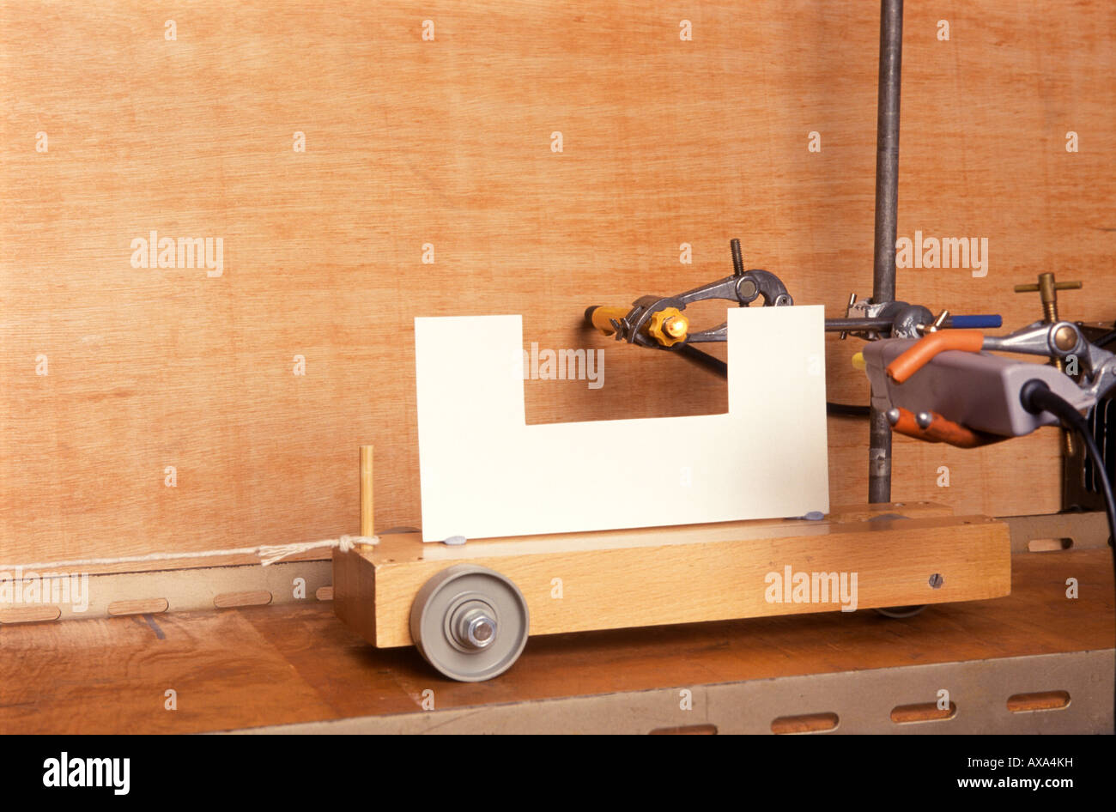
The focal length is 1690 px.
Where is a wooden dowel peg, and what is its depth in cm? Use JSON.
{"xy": [366, 491], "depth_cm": 90.0}
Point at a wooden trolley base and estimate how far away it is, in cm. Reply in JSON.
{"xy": [691, 569], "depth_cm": 86.6}
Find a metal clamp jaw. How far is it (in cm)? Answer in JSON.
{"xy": [676, 305], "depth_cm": 97.9}
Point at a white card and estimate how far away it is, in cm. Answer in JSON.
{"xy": [623, 451], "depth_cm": 90.6}
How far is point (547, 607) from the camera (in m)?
0.849
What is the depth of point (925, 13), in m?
1.163
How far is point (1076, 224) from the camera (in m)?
1.192
